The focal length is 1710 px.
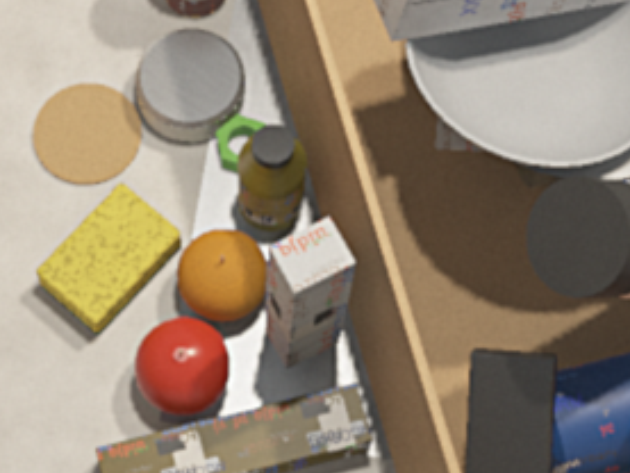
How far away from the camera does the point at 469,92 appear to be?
3.896 feet

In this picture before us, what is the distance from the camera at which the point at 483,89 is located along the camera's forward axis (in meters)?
1.190

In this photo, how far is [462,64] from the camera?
1198 mm

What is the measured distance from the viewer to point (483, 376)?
3.810ft

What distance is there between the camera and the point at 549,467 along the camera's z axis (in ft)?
3.797

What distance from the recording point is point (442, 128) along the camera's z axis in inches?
50.48

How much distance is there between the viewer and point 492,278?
51.45 inches

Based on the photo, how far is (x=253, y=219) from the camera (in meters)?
1.298

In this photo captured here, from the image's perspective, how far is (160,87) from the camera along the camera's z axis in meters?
1.313
